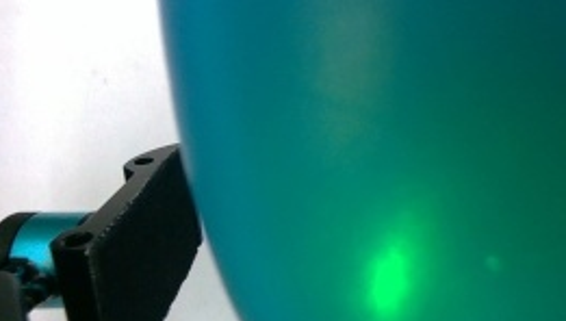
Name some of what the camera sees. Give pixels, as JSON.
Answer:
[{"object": "bottle", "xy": [482, 120]}]

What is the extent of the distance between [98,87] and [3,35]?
5.5 cm

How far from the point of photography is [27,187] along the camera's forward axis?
0.197 metres

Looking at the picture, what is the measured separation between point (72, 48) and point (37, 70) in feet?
0.056

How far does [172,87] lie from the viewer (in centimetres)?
19.5

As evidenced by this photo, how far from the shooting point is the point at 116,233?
0.074m

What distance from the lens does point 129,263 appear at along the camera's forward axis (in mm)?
77

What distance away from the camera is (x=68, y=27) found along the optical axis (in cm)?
22.1

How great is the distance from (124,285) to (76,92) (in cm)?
15.6

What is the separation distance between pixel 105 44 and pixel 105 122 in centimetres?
3.9

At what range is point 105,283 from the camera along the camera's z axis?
0.071m

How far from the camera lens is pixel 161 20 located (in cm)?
21.3

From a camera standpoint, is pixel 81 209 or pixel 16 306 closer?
pixel 16 306

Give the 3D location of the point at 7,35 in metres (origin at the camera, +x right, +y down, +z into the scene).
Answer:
(-0.123, -0.056, 0.223)

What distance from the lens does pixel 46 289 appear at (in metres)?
0.075

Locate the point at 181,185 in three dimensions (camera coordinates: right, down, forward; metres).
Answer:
(-0.020, 0.005, 0.098)
